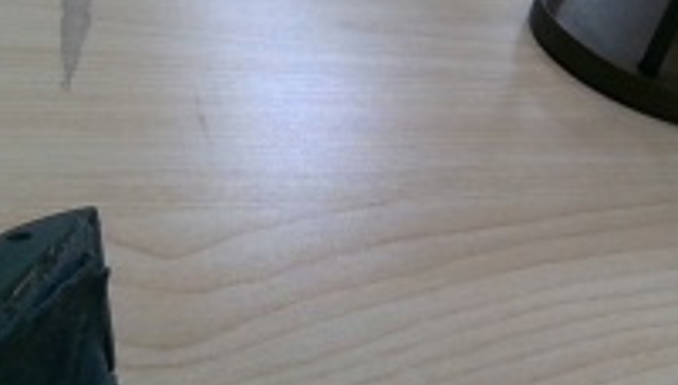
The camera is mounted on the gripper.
Operator: Find the difference in distance from the camera, the point at (565, 92) versus the point at (65, 207). Report lengths in inches.
Robot: 3.3
Operator: I want to know how far the point at (52, 173) is from the camera. Report lengths in inches.
Robot: 7.1
Operator: The point at (565, 92) from the point at (433, 28), distance? Report lengths in inches.
Robot: 2.1
Operator: distance from the point at (65, 207) to the point at (65, 55)? Report lengths in inches.
Robot: 2.6
Operator: How much distance lies between the point at (470, 89) and the point at (52, 173), point to point? Report lengths in inches.
Robot: 5.3
